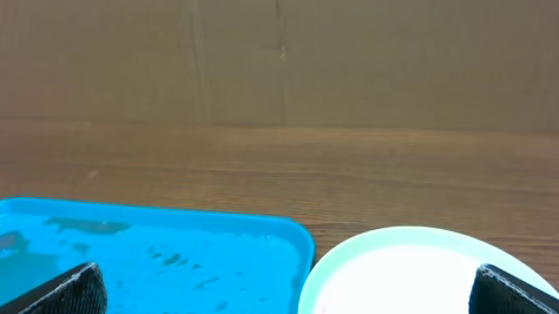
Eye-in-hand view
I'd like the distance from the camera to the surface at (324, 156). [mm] 546 mm
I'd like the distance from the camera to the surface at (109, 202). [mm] 480 mm
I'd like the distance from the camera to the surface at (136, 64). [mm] 674 mm
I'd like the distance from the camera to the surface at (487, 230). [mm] 377 mm
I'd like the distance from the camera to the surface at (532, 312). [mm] 72 mm
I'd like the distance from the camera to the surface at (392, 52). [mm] 563 mm
